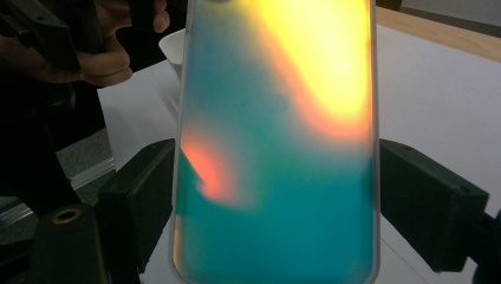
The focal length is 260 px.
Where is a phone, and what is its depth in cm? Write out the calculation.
Location: (275, 224)
Edge pixels: (179, 141), (377, 141)
Span in pixels = 377 - 179 = 198 px
Actual span ≈ 6.1 cm
Depth = focal length * actual span / span in pixels = 260 * 6.1 / 198 = 8.0 cm
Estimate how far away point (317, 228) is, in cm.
7.9
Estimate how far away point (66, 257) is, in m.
0.05
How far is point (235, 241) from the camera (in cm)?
7.9
